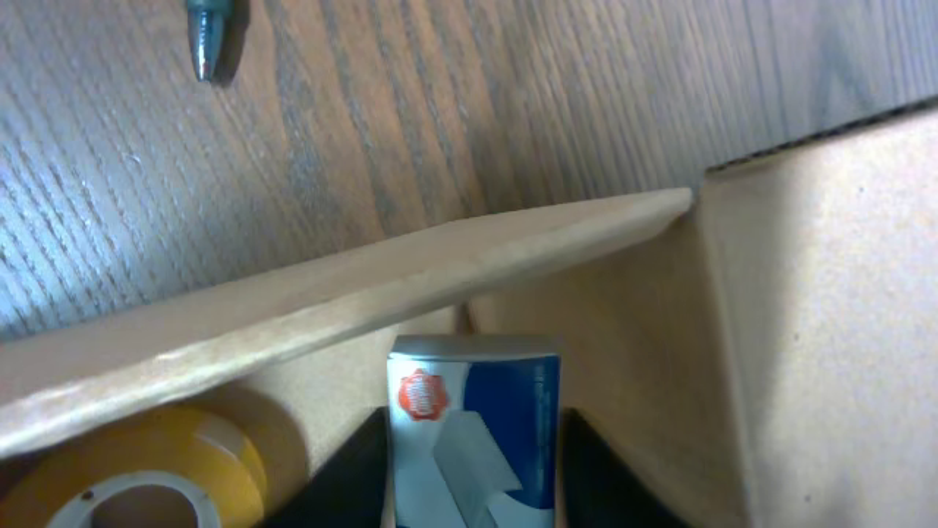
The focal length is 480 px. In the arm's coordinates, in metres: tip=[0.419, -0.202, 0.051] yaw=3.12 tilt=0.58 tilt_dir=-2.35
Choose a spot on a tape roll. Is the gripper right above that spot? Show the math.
Tape roll: at (173, 448)
Spot straight below the gripper: (467, 432)
Gap right in the image: about -0.057 m
Gap up in the image: about -0.011 m
Image right, in the arm's axes = (cos(yaw), sin(yaw)) = (cos(3.12), sin(3.12)) = (-1.000, 0.022)
Image up, in the arm's axes = (-sin(yaw), cos(yaw)) = (-0.022, -1.000)
Move = gap right * image right + gap up * image up = -0.057 * (-1.000, 0.022) + (-0.011) * (-0.022, -1.000) = (0.057, 0.010) m
New position = tip + move = (0.419, -0.202) + (0.057, 0.010) = (0.476, -0.192) m
Distance to move = sqrt(0.057^2 + 0.010^2) = 0.058 m
Lined up (within 0.02 m)? 0.058 >= 0.02, so no
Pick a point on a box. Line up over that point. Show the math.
Box: at (474, 383)
Spot straight below the gripper: (467, 432)
Gap right in the image: about -0.005 m
Gap up in the image: about 0.015 m
Image right, in the arm's axes = (cos(yaw), sin(yaw)) = (cos(3.12), sin(3.12)) = (-1.000, 0.022)
Image up, in the arm's axes = (-sin(yaw), cos(yaw)) = (-0.022, -1.000)
Move = gap right * image right + gap up * image up = -0.005 * (-1.000, 0.022) + 0.015 * (-0.022, -1.000) = (0.005, -0.015) m
New position = tip + move = (0.419, -0.202) + (0.005, -0.015) = (0.424, -0.217) m
Distance to move = sqrt(0.005^2 + (-0.015)^2) = 0.016 m
Lined up already (within 0.02 m)? 0.016 < 0.02, so yes
